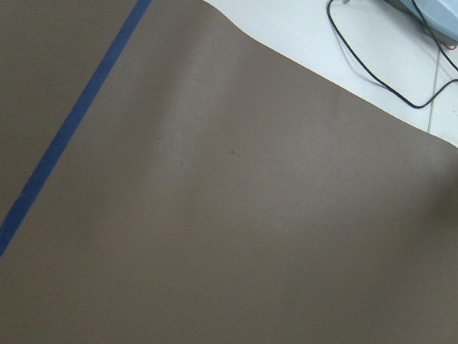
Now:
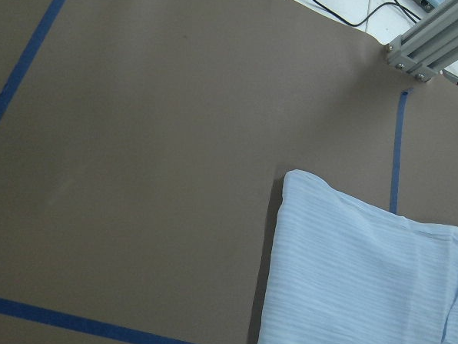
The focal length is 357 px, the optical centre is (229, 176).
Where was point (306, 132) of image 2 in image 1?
[374, 280]
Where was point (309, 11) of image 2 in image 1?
[381, 114]
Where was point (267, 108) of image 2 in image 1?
[328, 247]
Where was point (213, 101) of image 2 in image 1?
[261, 241]
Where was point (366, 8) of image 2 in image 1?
[431, 86]
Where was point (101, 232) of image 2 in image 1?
out of view
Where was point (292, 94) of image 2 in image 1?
[358, 226]
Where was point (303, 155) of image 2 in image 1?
[369, 313]
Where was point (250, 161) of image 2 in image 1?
[303, 326]
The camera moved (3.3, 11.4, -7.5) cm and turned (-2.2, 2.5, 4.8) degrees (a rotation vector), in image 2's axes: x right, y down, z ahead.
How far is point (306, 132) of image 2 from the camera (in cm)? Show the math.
In image 1: (374, 280)
Lens distortion: small
Without the rotation = (374, 280) rotated by (2.2, -2.5, -4.8) degrees = (362, 252)
Shift in y = 252 − 132 = 120 px
Pixels from centre = 252 − 176 = 76 px
Depth = (focal length × move down − pixels from centre × move ahead) / shift = (357 × 11.4 − 76 × (-7.5)) / 120 = (4069.8 − (-570)) / 120 = 4639.8 / 120 = 38.7 cm
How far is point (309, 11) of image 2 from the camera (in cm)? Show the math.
In image 1: (381, 114)
Lens distortion: small
Without the rotation = (381, 114) rotated by (2.2, -2.5, -4.8) degrees = (358, 89)
Shift in y = 89 − 11 = 78 px
Pixels from centre = 89 − 176 = -87 px
Depth = (focal length × move down − pixels from centre × move ahead) / shift = (357 × 11.4 − (-87) × (-7.5)) / 78 = (4069.8 − 652.5) / 78 = 3417.3 / 78 = 43.8 cm
